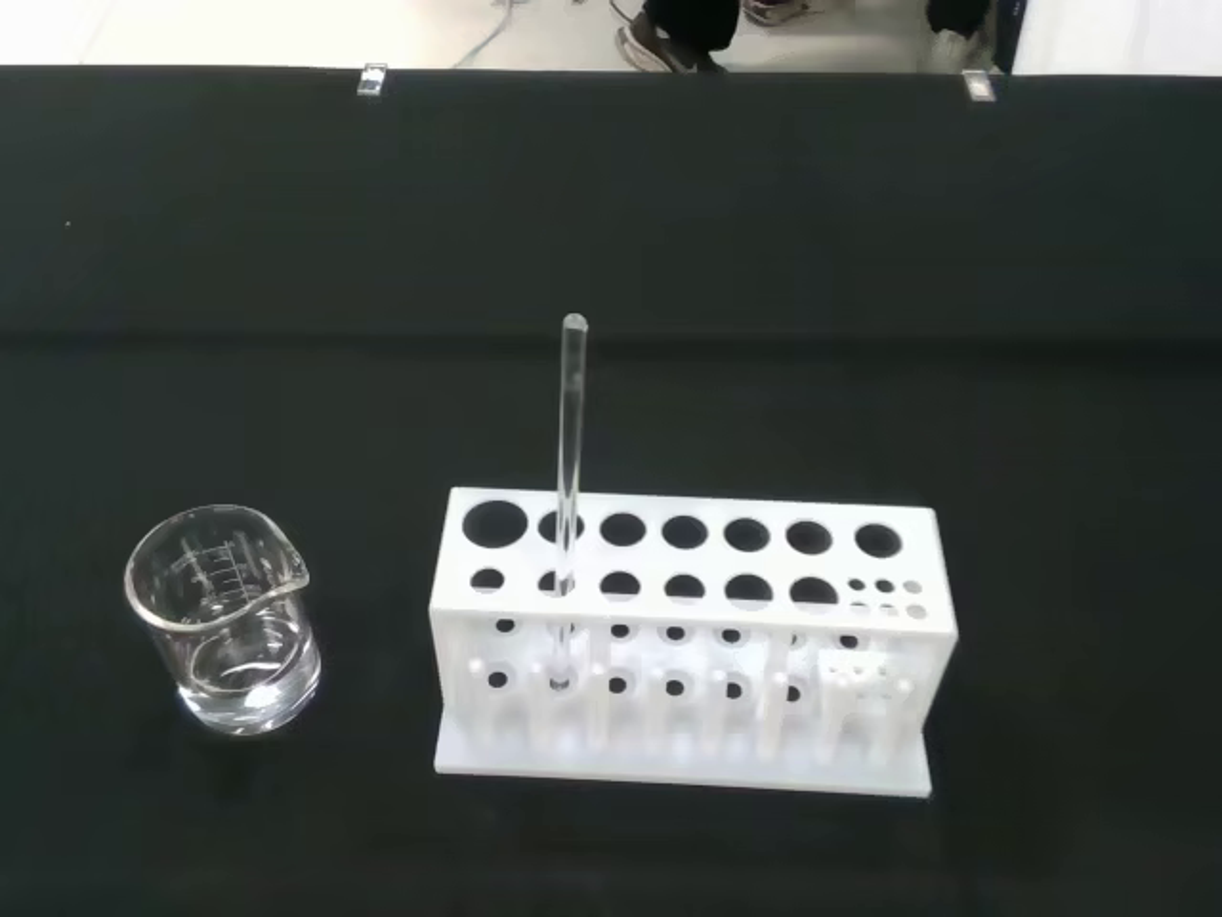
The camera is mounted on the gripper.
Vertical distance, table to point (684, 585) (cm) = 8.1
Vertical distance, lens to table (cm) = 50.6
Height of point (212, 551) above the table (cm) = 6.9
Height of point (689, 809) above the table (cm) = 0.0
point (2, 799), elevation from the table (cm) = 0.0
